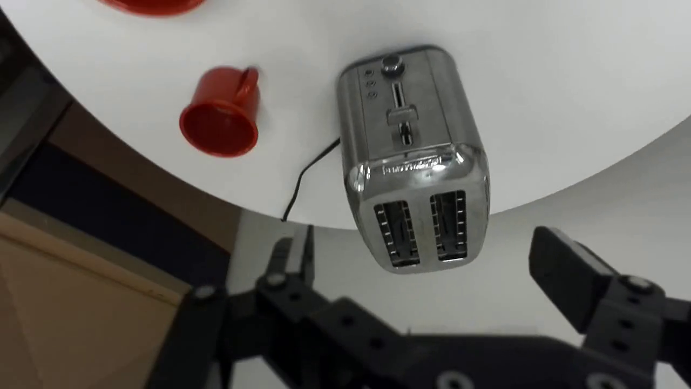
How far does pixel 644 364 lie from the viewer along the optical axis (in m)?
0.080

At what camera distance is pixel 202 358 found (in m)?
0.086

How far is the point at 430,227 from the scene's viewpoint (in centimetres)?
42.2

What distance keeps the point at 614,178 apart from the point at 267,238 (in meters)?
0.851

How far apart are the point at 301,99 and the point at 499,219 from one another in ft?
1.670

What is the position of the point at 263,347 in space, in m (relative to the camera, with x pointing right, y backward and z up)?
(-0.024, -0.115, -0.044)

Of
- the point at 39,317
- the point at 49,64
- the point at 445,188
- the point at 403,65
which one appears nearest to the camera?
the point at 445,188

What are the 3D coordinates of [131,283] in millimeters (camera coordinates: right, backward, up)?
(-497, -914, -202)

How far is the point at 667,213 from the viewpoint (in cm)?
66.2

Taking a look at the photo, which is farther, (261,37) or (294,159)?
(294,159)

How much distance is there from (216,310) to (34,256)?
0.896 metres

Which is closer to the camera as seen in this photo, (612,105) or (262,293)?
(262,293)

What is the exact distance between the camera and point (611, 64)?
0.487 metres

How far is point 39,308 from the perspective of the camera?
32.24 inches

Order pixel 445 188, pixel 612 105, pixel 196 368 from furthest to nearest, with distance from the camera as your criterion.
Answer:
1. pixel 612 105
2. pixel 445 188
3. pixel 196 368

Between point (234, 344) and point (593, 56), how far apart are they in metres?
0.536

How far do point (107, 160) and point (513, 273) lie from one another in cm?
91.1

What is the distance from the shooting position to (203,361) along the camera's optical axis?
3.33 inches

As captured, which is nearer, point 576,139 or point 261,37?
point 261,37

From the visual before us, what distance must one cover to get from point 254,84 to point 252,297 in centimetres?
40.2

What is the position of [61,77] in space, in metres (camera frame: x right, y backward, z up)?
(-0.356, -0.494, 0.148)

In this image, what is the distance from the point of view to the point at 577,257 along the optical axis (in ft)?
0.436

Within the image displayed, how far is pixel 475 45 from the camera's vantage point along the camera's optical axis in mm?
465
